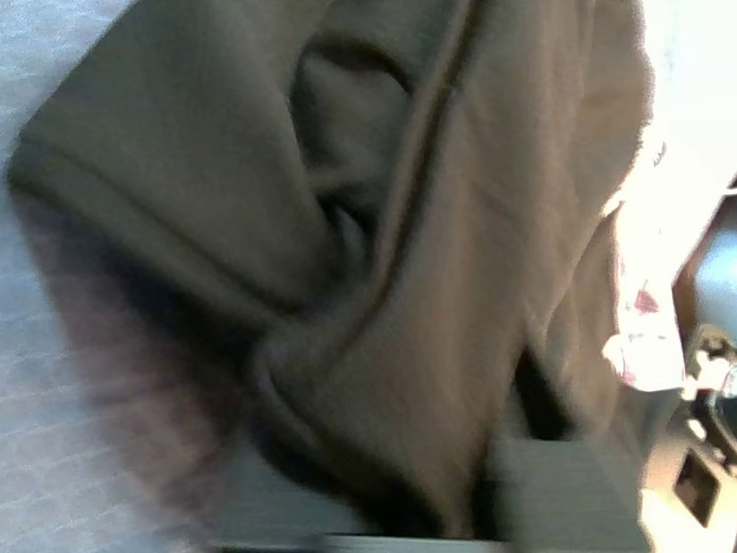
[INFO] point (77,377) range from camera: 4.4 inches
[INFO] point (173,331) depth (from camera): 4.4 inches
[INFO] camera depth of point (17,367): 4.1 inches
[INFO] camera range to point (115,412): 4.7 inches
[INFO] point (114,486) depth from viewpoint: 4.7 inches
